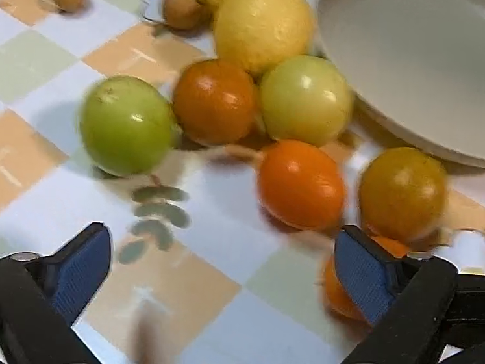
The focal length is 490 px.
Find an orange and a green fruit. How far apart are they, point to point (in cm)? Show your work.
Orange: at (298, 179), depth ≈ 20.6 cm
Green fruit: at (126, 123), depth ≈ 21.1 cm
Gap across the image ≈ 7.9 cm
Depth gap = 21.1 − 20.6 = 0.5 cm
Total distance = √(gap across the image² + depth gap²) = √(7.9² + 0.5²) = 7.9 cm
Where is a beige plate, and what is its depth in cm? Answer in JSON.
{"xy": [450, 62], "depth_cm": 30.5}
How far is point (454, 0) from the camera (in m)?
0.346
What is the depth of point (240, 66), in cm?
25.7
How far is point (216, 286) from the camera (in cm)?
20.1
